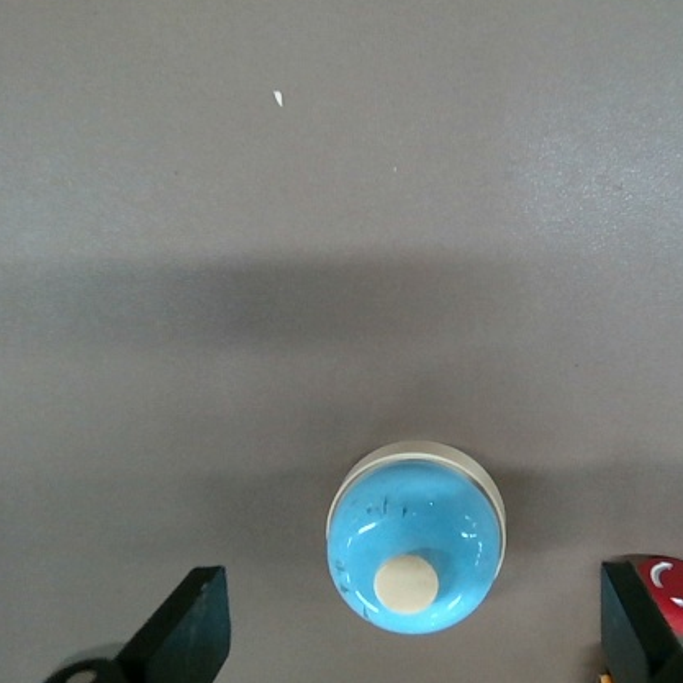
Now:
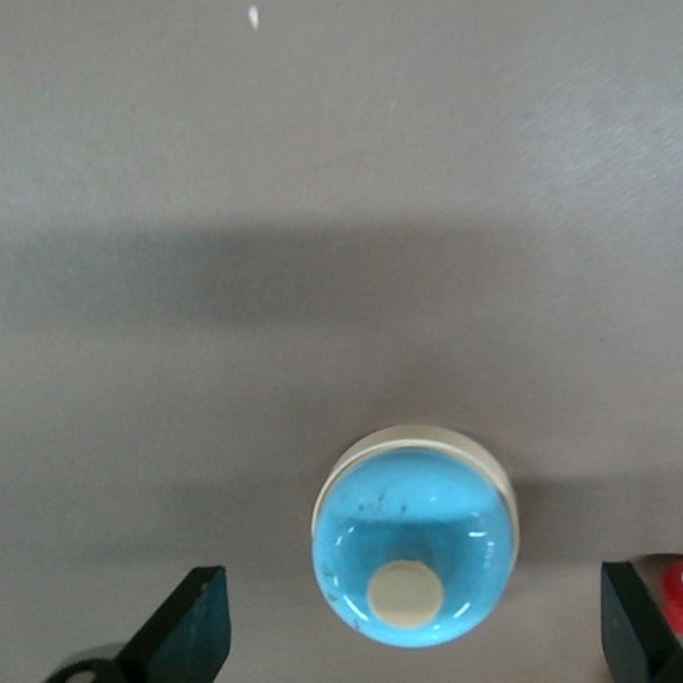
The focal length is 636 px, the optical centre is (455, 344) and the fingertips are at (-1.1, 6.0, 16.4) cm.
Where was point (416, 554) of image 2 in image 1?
[416, 551]
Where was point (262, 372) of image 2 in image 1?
[283, 395]
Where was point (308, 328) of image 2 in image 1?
[323, 357]
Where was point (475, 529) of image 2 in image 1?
[468, 531]
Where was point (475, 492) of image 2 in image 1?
[468, 498]
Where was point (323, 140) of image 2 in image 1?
[336, 197]
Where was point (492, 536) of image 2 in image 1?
[482, 537]
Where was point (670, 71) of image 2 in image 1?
[629, 138]
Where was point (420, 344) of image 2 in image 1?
[420, 371]
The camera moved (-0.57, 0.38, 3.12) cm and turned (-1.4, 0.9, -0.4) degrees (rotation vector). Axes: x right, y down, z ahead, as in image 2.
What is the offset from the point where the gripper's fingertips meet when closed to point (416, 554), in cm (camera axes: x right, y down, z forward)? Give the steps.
In image 1: (416, 551)
Lens distortion: small
Without the rotation = (416, 551) rotated by (1.4, -0.9, 0.4) degrees = (405, 534)
Disparity in y = 534 - 554 = -20 px
Pixels from centre = 534 - 344 = 190 px
Depth = (focal length · move down - pixels from centre · move ahead) / disparity = (636 · 0.38 - 190 · 3.12) / (-20) = (241.68 - 592.8) / (-20) = -351.12 / (-20) = 17.6 cm
Right of the camera = (x - centre x) · depth / focal length = (416 - 455) · 17.6 / 636 = -1.1 cm
Down from the camera = (y - centre y) · depth / focal length = (554 - 344) · 17.6 / 636 = 5.8 cm
From the fingertips = (right, down, depth) - fingertips = (-1.1, 5.8, 17.6) - (-1.1, 6.0, 16.4) = (0.0, -0.2, 1.2) cm
Between the fingers? maybe
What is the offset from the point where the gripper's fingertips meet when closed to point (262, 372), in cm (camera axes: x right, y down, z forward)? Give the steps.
In image 1: (283, 395)
Lens distortion: small
Without the rotation = (283, 395) rotated by (1.4, -0.9, 0.4) degrees = (272, 378)
Disparity in x = 272 - 262 = 10 px
Pixels from centre = 272 - 455 = -183 px
Depth = (focal length · move right - pixels from centre · move ahead) / disparity = (636 · (-0.57) - (-183) · 3.12) / 10 = (-362.52 - (-570.96)) / 10 = 208.44 / 10 = 20.8 cm
Right of the camera = (x - centre x) · depth / focal length = (262 - 455) · 20.8 / 636 = -6.3 cm
Down from the camera = (y - centre y) · depth / focal length = (372 - 344) · 20.8 / 636 = 0.9 cm
From the fingertips = (right, down, depth) - fingertips = (-6.3, 0.9, 20.8) - (-1.1, 6.0, 16.4) = (-5.2, -5.1, 4.4) cm
Between the fingers? no
